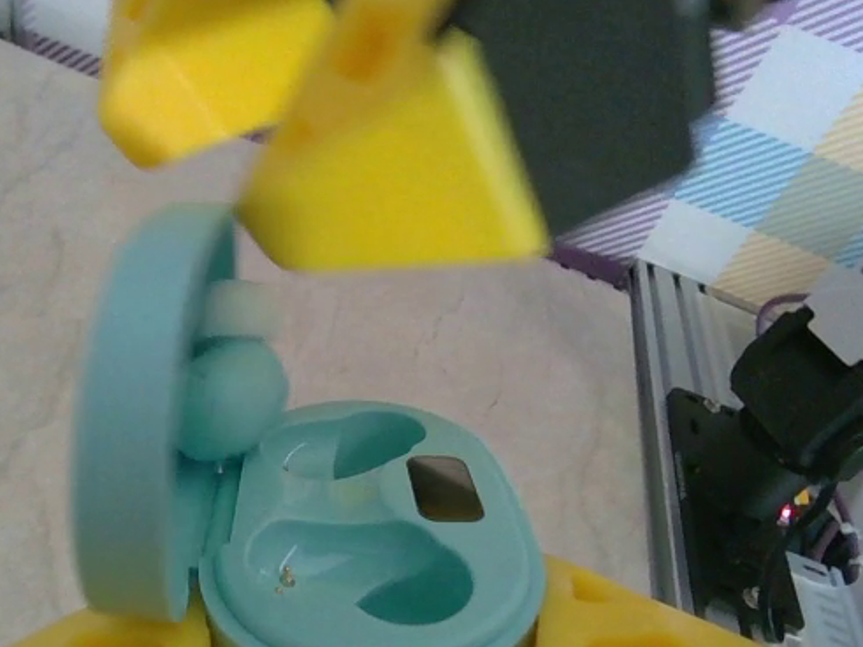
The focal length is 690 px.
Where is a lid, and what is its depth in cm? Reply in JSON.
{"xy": [162, 384], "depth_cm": 5.9}
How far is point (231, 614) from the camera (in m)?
0.07
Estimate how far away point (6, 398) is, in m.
0.39
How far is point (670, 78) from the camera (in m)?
0.09
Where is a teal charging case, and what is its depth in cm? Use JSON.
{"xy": [354, 542], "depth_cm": 8.0}
